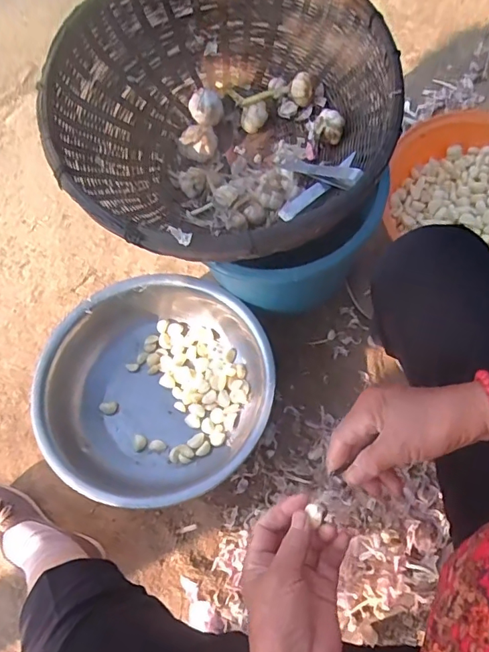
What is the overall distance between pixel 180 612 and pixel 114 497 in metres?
0.214

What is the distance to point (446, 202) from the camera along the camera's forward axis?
0.824 meters

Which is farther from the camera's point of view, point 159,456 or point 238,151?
point 159,456

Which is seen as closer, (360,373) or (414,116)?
(360,373)

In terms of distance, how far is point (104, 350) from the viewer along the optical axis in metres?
0.844

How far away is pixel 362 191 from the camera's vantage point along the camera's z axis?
0.523 m

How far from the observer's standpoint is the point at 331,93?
0.654 meters

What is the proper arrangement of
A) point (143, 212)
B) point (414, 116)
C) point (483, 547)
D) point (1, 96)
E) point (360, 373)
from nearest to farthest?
point (483, 547) < point (143, 212) < point (360, 373) < point (414, 116) < point (1, 96)

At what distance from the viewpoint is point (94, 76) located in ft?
2.121

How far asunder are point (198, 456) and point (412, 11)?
37.79 inches

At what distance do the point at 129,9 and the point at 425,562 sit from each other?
34.35 inches

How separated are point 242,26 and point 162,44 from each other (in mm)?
112

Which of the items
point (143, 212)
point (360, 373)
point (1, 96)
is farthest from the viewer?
point (1, 96)

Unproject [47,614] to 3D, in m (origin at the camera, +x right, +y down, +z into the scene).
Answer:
(-0.170, 0.251, 0.417)

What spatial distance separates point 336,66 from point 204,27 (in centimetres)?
19.0

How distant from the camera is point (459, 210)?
0.807 metres

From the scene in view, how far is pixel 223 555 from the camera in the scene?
72.4cm

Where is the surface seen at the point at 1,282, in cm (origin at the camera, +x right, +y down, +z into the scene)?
(-47.2, -8.3, 95.8)

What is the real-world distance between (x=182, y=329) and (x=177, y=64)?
0.406m

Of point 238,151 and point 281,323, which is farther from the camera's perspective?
point 281,323

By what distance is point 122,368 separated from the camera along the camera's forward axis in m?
0.836

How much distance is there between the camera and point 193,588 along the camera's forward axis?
2.343 feet

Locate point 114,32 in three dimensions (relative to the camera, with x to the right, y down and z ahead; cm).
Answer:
(-16.9, -38.2, 64.9)
